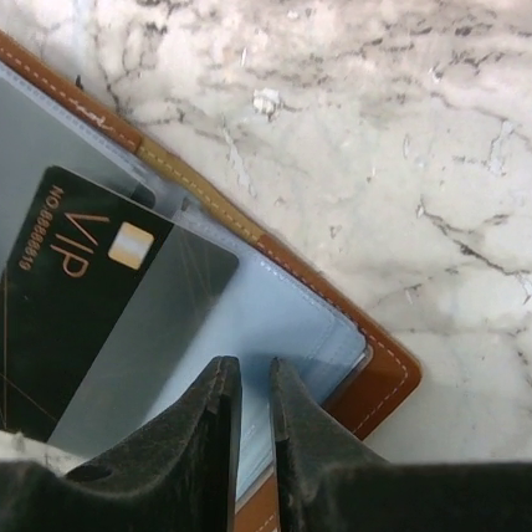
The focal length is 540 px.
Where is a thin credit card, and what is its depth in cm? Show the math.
Pixel: (113, 282)
Opposite edges: (1, 281), (175, 368)
Span in pixels = sqrt((175 - 1)**2 + (368 - 281)**2) = 195 px
True span ~ 5.3 cm
Distance from the camera = focal length * true span / span in pixels = 540 * 5.3 / 195 = 14.7 cm
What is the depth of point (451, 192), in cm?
12.9
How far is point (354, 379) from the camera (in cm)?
14.2
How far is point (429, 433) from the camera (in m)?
0.146
